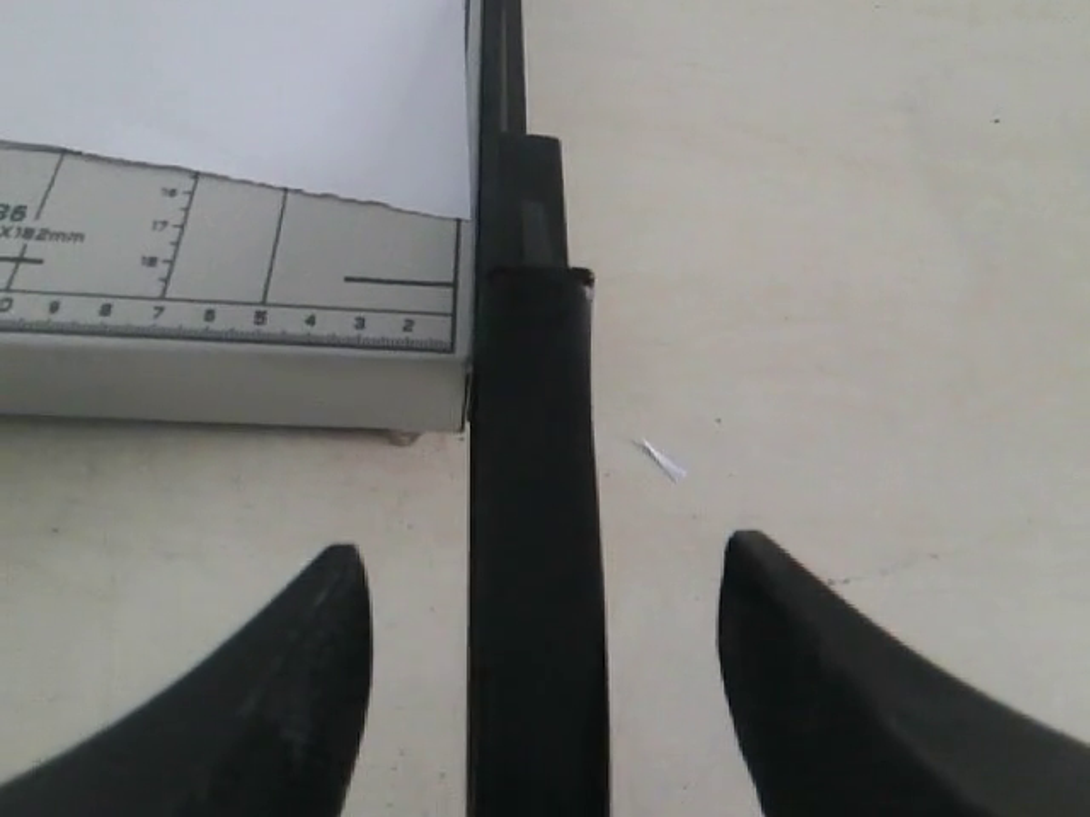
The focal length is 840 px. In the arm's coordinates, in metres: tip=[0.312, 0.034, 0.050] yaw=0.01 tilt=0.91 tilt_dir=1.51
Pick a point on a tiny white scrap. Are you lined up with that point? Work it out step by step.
Tiny white scrap: pixel (675, 472)
Where the gripper would land if it went straight down: (552, 607)
Offset right in the image ≈ 0.041 m
Offset up in the image ≈ 0.056 m
Image right, in the arm's axes = (cos(yaw), sin(yaw)) = (cos(0.01), sin(0.01)) = (1.000, 0.010)
Image up, in the arm's axes = (-sin(yaw), cos(yaw)) = (-0.010, 1.000)
Move = offset right × image right + offset up × image up = 0.041 × (1.000, 0.010) + 0.056 × (-0.010, 1.000) = (0.040, 0.056) m
New position = tip + move = (0.312, 0.034) + (0.040, 0.056) = (0.352, 0.090) m
Length of the move = √(0.040² + 0.056²) = 0.069 m
Lined up (within 0.02 m)? 0.069 ≥ 0.02, so no
